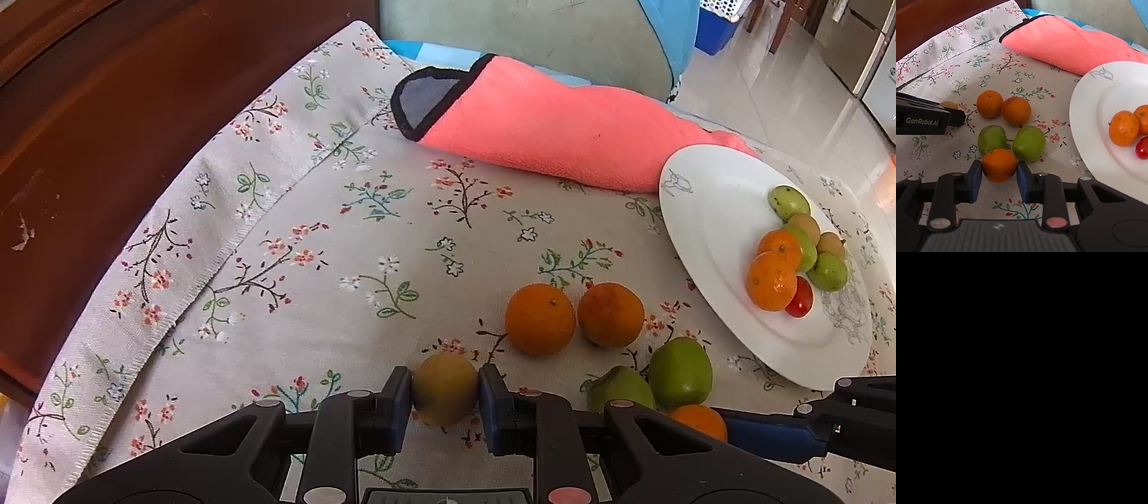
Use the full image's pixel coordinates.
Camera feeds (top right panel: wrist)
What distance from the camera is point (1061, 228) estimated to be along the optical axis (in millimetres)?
57

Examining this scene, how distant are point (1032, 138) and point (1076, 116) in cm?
5.5

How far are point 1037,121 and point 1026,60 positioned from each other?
0.394 ft

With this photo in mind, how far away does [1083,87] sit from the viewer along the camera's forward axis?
22.0cm

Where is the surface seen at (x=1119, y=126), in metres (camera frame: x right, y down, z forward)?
(0.090, 0.001, 0.166)

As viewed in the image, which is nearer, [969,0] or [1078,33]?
[1078,33]

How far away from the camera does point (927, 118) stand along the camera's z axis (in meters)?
0.12

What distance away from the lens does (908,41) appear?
0.975 feet

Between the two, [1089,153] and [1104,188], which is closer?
[1104,188]

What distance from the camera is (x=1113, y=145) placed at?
0.598 feet

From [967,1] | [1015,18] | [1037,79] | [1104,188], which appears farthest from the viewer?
[1015,18]

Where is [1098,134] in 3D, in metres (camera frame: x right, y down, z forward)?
(0.076, 0.009, 0.188)

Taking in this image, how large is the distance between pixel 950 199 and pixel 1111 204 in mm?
62

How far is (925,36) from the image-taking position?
314 millimetres

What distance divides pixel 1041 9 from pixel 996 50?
0.753ft

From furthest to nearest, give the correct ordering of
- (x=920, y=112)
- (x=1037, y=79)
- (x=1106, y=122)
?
(x=1037, y=79), (x=1106, y=122), (x=920, y=112)

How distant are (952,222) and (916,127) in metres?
0.08

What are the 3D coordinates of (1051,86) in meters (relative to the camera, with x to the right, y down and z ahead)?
(0.038, -0.050, 0.250)

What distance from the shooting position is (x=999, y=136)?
18.4cm

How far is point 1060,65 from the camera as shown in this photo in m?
0.27

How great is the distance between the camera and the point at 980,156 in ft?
0.65

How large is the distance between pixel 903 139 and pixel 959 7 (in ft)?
0.91

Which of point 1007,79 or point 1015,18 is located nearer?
point 1007,79
